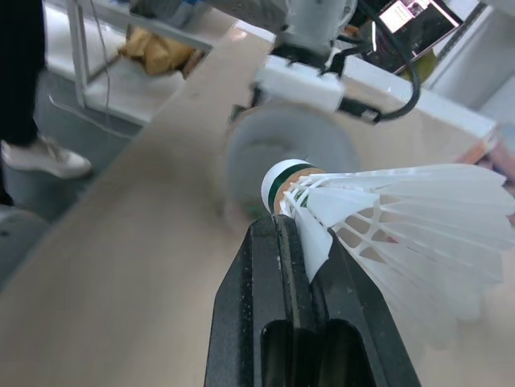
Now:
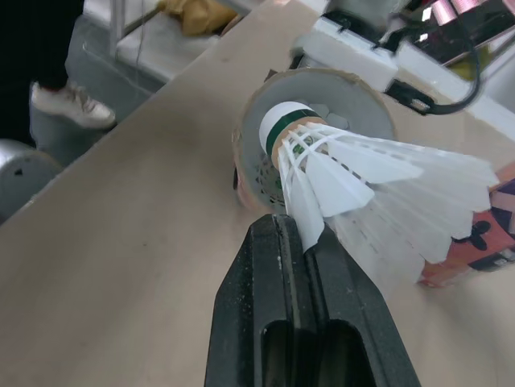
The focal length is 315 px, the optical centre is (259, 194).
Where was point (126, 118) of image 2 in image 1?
[110, 166]
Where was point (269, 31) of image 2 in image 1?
[231, 65]
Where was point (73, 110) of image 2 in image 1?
[48, 162]
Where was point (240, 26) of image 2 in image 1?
[203, 64]
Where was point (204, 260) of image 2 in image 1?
[204, 286]
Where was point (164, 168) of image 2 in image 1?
[153, 206]
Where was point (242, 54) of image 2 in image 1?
[210, 90]
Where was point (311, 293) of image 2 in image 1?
on the gripper
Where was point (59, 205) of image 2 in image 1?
[59, 256]
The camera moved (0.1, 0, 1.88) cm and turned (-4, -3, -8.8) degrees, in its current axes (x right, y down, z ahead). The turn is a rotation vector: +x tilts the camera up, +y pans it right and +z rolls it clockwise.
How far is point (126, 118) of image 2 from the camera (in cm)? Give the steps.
Match in image 1: (110, 166)
Lens distortion: small
Without the rotation = (110, 166) rotated by (4, 3, 8.8) degrees = (136, 124)
Disparity in x = 136 - 126 = 10 px
Pixels from centre = 136 - 259 = -123 px
Depth = (focal length × move right - pixels from centre × move ahead) / disparity = (315 × 0.1 - (-123) × 1.88) / 10 = (31.5 - (-231.24)) / 10 = 262.74 / 10 = 26.3 cm
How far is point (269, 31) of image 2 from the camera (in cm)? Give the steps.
Match in image 1: (231, 65)
Lens distortion: small
Without the rotation = (231, 65) rotated by (4, 3, 8.8) degrees = (269, 37)
Disparity in y = 37 - 31 = 6 px, too small to triangulate
Depth by eye ≈ 40.9 cm
